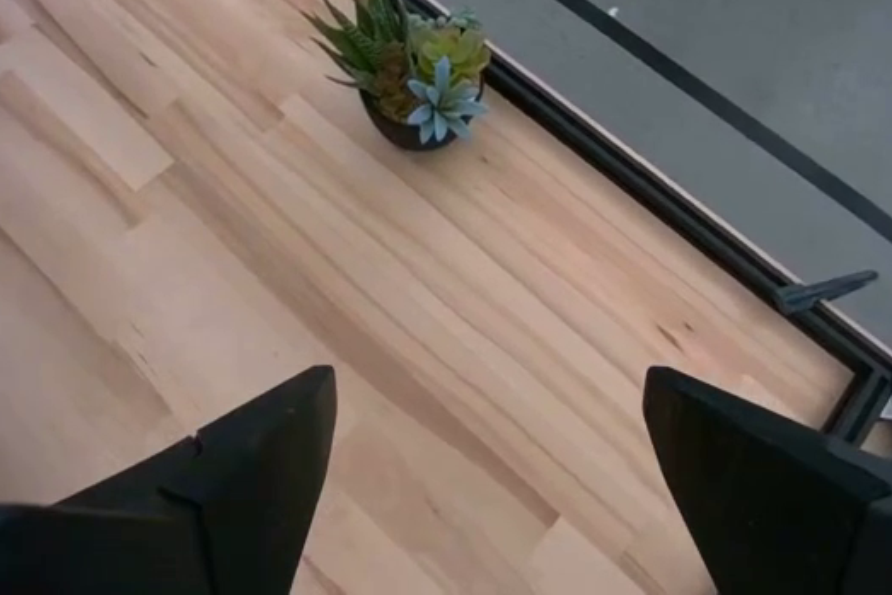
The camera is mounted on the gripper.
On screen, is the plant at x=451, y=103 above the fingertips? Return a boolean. True
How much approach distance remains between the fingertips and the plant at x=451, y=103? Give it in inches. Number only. 13.4
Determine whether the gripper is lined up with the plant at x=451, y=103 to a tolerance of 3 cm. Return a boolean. False
